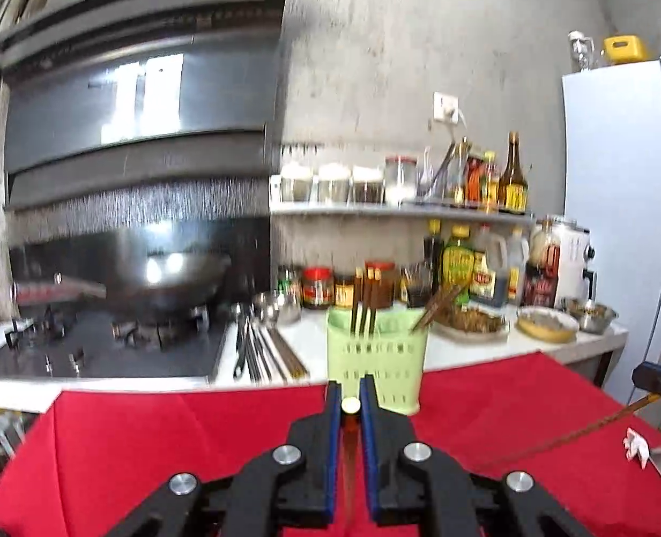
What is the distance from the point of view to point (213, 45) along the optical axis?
0.698 meters

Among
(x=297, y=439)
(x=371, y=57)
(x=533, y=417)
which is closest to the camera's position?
(x=297, y=439)

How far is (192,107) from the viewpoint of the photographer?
73.8 cm

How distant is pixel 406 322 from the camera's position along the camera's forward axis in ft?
1.612

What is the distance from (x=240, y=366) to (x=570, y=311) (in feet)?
2.933

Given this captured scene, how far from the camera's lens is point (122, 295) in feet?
1.672

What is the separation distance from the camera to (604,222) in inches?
33.62

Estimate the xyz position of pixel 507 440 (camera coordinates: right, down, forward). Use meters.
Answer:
(0.244, 0.230, 0.360)

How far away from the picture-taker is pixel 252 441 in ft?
1.243

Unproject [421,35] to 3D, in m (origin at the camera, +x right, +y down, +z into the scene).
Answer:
(0.276, -0.769, 0.845)

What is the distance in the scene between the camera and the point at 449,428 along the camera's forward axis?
1.320 ft

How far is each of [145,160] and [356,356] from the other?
29.76 inches

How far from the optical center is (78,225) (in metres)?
0.777

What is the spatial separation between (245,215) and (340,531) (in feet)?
2.583

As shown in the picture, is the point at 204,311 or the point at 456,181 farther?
the point at 456,181

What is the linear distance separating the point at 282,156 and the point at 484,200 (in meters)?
0.592

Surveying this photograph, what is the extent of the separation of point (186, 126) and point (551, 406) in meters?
1.004

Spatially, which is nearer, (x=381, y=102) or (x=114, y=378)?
(x=114, y=378)

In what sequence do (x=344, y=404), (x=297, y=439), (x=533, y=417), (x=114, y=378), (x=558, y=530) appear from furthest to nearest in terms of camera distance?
(x=114, y=378) > (x=533, y=417) > (x=344, y=404) > (x=297, y=439) > (x=558, y=530)

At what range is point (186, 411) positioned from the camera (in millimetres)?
428

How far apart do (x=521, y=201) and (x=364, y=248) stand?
1.695 ft

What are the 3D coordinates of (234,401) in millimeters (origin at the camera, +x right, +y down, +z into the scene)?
(-151, 201, 465)

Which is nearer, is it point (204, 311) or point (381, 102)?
point (204, 311)
